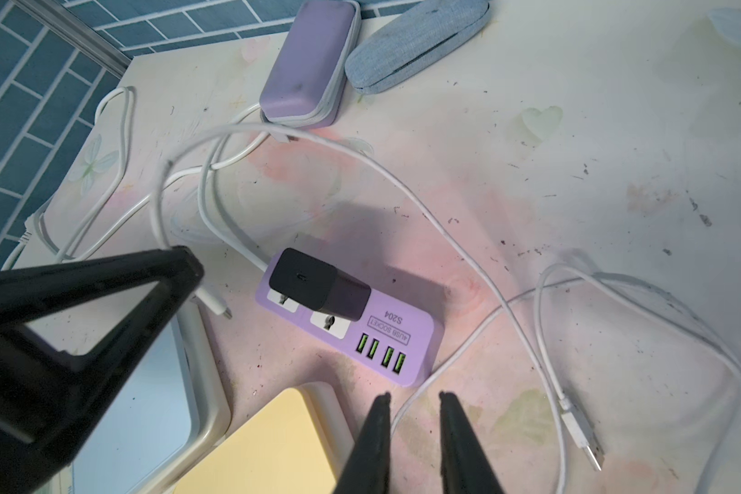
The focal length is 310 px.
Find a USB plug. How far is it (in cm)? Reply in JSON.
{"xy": [581, 440], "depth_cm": 18.5}
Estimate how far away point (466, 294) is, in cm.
24.4
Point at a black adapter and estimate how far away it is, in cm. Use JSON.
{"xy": [316, 287], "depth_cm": 19.4}
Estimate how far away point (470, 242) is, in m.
0.257
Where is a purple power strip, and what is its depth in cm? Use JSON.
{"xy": [391, 339], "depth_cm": 21.9}
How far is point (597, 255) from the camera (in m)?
0.225
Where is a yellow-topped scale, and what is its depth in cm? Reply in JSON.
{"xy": [269, 444], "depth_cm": 21.5}
